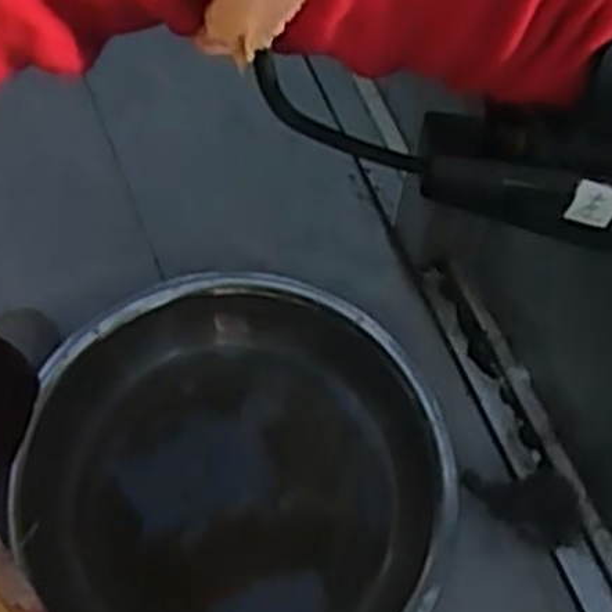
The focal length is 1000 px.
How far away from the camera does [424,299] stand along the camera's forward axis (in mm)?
905

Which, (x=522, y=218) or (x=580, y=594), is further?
(x=580, y=594)

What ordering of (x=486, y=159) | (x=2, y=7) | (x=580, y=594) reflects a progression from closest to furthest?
(x=2, y=7), (x=486, y=159), (x=580, y=594)

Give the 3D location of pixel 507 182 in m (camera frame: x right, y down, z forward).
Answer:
(0.057, -0.035, 0.285)

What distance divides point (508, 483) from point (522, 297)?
0.165 metres

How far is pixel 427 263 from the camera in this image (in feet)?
2.921

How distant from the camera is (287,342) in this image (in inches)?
32.10

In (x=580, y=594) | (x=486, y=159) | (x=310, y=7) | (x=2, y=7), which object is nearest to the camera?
(x=2, y=7)

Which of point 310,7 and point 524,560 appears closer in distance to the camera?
point 310,7

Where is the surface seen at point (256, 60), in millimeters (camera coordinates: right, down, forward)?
(-11, -57, 231)

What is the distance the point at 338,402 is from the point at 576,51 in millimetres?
616

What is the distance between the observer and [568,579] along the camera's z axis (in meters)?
0.808

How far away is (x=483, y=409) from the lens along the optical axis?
866mm

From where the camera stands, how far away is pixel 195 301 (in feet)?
2.630

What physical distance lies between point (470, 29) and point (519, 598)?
0.671 metres

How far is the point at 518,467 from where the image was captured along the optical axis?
2.767ft

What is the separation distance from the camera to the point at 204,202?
4.172 ft

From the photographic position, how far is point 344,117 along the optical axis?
0.948 m

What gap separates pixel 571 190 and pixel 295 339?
53.7cm

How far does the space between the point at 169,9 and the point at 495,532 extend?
0.674 metres

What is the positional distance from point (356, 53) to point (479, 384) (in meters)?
0.661

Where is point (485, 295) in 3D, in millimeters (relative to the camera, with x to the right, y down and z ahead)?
(158, -9, 890)

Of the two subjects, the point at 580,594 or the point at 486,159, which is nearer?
the point at 486,159
